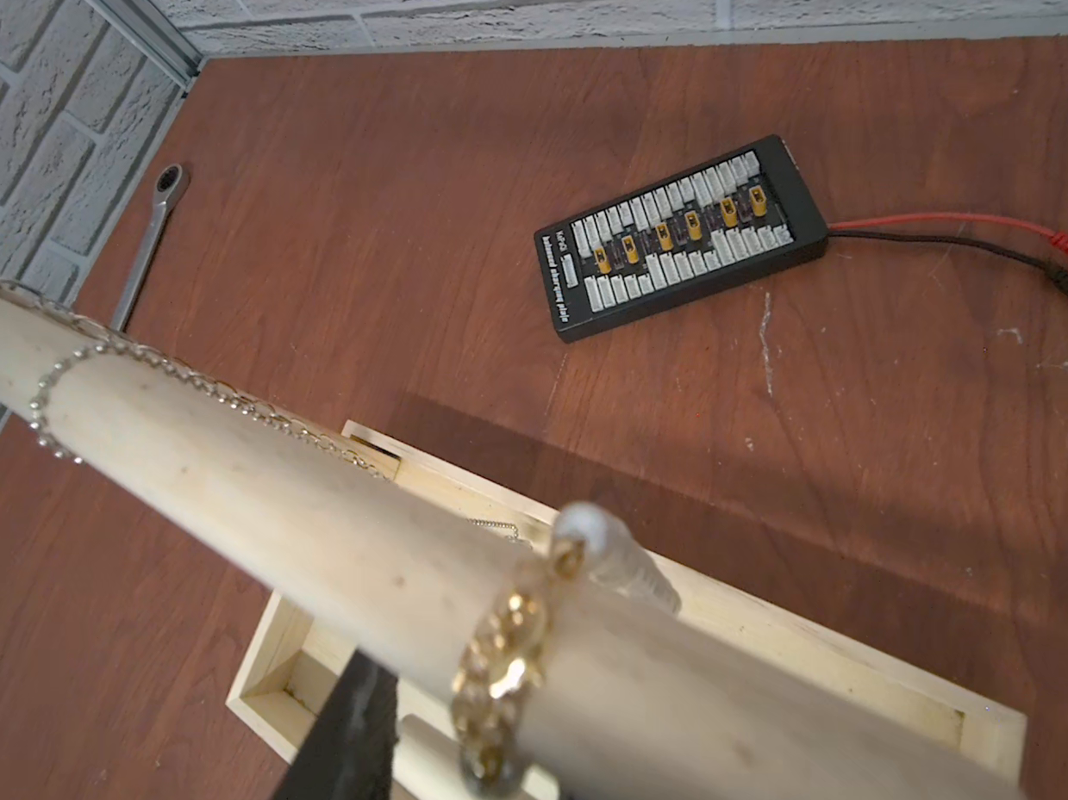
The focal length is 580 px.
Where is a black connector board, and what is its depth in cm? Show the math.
Position in the image: (727, 222)
Opposite edges: (658, 183), (698, 298)
Span in the image = sqrt((698 - 658)**2 + (298 - 183)**2) = 122 px
Actual span ~ 6.8 cm
Depth = focal length * actual span / span in the image = 580 * 6.8 / 122 = 32.3 cm
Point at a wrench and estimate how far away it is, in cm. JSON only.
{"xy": [171, 182], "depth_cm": 56.3}
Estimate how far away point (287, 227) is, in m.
0.475
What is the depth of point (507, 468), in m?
0.324
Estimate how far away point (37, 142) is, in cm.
58.3
